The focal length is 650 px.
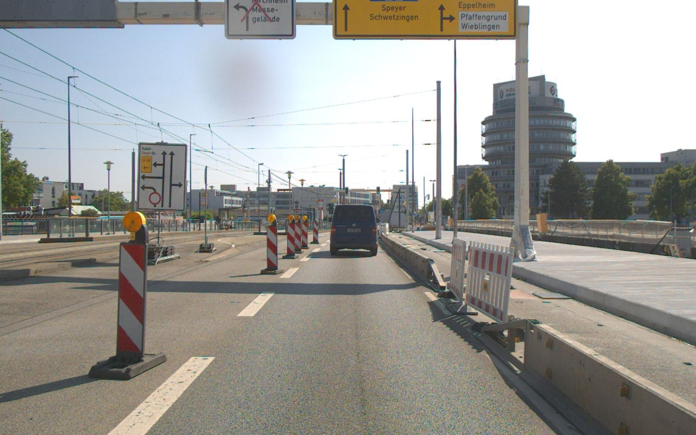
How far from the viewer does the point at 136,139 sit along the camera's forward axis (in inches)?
785

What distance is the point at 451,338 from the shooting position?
801cm

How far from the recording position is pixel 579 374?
5.05 meters

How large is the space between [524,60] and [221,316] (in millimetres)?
14522

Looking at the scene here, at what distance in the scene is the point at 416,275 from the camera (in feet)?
53.7

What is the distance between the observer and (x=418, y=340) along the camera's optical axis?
311 inches

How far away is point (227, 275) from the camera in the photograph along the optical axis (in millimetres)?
15822

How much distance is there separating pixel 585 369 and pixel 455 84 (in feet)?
102

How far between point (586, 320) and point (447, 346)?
3.12 metres

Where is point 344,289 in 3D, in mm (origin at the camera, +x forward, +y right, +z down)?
(13197, -73, 1397)

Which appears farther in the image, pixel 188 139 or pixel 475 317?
pixel 188 139

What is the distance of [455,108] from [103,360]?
30.3m

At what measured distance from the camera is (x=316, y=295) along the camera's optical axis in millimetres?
12171

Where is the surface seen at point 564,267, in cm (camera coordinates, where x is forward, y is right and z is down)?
(1660, 558, 124)

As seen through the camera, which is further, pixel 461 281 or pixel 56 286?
pixel 56 286

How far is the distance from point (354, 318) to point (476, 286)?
80.2 inches

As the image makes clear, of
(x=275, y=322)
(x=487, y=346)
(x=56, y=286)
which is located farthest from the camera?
(x=56, y=286)

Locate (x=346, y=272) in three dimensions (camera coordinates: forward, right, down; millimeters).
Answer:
(17257, -37, 1386)

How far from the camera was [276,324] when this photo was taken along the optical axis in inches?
352

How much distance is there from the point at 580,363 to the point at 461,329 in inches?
146

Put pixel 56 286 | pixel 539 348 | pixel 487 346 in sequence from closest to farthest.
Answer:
1. pixel 539 348
2. pixel 487 346
3. pixel 56 286

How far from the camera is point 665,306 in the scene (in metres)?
9.63

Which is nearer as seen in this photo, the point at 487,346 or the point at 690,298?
the point at 487,346
